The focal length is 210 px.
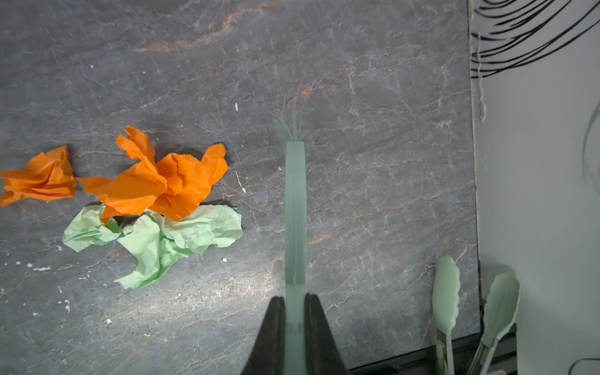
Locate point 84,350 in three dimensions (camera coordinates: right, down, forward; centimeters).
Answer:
(-21.3, 15.6, 21.3)

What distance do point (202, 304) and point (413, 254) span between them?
0.911ft

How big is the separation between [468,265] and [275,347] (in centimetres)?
36.7

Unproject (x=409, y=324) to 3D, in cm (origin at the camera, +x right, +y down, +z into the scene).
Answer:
(16.2, 17.9, 29.1)

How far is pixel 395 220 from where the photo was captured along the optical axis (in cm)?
28.4

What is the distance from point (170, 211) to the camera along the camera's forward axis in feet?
0.673

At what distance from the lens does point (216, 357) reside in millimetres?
239

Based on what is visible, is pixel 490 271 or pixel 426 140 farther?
pixel 490 271

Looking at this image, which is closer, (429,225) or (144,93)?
(144,93)

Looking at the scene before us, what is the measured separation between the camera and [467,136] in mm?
306

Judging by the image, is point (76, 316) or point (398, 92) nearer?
point (76, 316)

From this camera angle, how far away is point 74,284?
0.211 m

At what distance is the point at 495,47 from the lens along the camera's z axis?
328mm

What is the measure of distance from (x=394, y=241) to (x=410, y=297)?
78mm

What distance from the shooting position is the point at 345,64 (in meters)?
0.266

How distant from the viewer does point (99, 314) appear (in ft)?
0.707

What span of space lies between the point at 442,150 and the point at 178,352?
1.340ft
